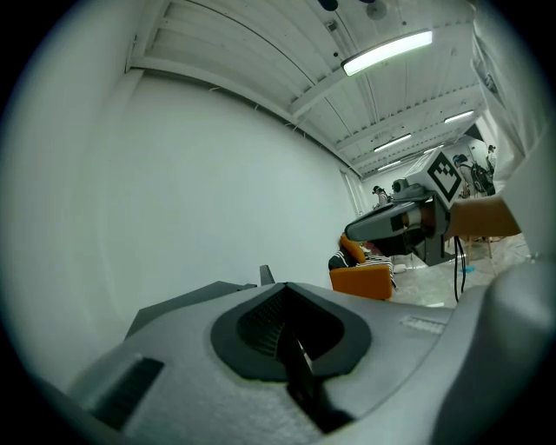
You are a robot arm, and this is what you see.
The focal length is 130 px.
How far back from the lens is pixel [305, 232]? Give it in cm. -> 135 centimeters
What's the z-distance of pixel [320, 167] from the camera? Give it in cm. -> 224 centimeters
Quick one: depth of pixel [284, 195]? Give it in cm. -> 129 centimeters
